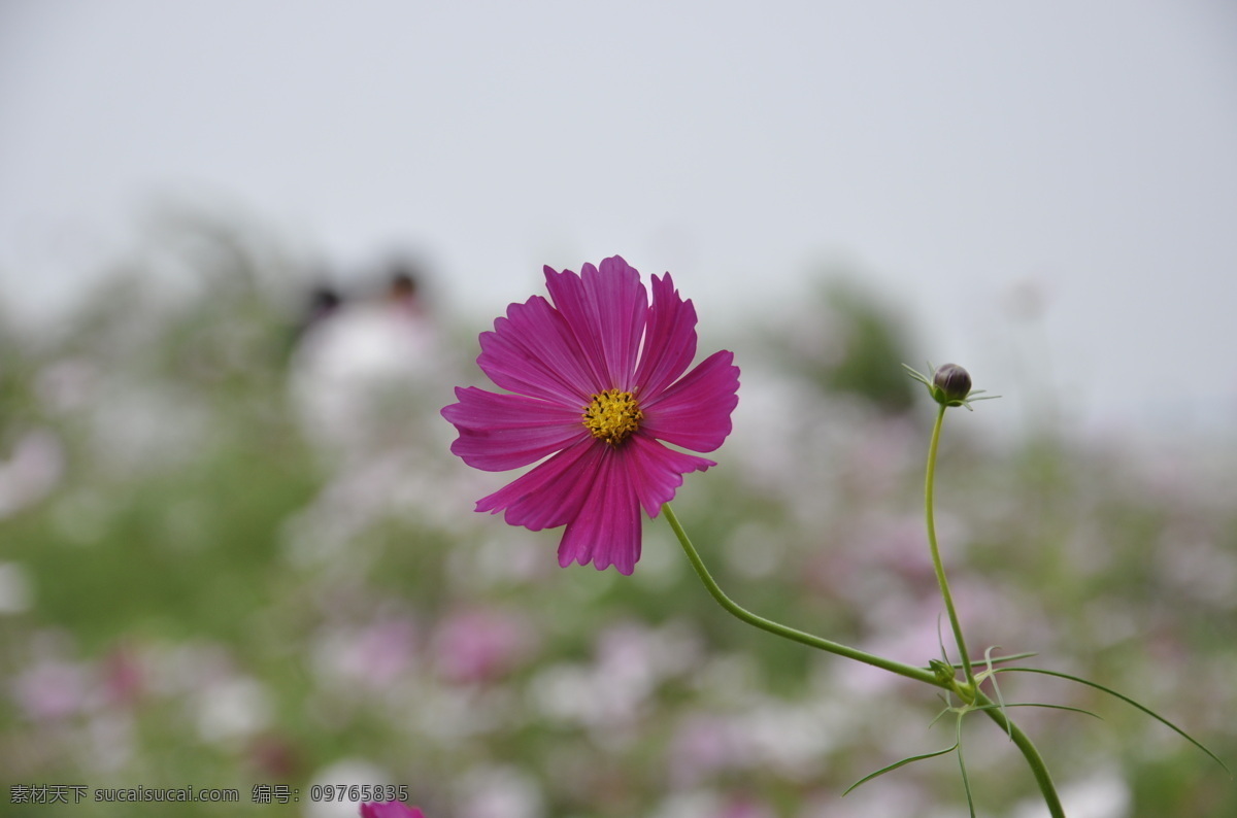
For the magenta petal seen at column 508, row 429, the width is 19 millimeters.
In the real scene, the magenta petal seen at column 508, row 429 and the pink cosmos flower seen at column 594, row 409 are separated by 23 millimeters, point to point.
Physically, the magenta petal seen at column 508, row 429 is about 37 millimeters in length.
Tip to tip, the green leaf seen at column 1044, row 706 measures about 26 millimeters.
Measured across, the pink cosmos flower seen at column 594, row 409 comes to 75 millimeters.
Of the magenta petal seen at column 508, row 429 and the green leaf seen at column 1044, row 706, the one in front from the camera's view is the green leaf.
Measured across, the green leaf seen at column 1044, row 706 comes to 1 millimeter.
